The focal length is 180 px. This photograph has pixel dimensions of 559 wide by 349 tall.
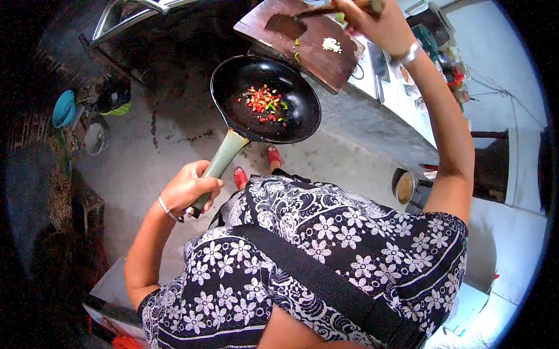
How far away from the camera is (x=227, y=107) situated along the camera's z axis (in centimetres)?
49.8

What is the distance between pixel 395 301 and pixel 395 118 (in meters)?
0.788

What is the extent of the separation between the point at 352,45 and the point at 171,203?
0.738 m

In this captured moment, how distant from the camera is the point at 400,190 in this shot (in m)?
1.533

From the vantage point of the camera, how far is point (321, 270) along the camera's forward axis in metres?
0.152

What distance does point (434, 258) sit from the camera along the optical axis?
126 millimetres

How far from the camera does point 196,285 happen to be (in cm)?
14.7

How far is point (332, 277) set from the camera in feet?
0.472

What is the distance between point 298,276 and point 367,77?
0.716 m

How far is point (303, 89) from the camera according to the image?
549 millimetres

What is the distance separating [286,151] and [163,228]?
1.215 m

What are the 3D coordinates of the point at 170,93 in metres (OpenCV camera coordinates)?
(-0.839, -0.616, 1.107)

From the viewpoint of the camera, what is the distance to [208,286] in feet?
0.493

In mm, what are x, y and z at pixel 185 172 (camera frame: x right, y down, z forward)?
(-147, 0, 260)

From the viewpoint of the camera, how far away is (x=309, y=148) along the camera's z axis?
1392 mm

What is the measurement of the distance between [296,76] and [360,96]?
27.9 centimetres

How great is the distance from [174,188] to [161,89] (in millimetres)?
1363

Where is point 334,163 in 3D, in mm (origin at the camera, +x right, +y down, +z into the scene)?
(480, -75, 1467)
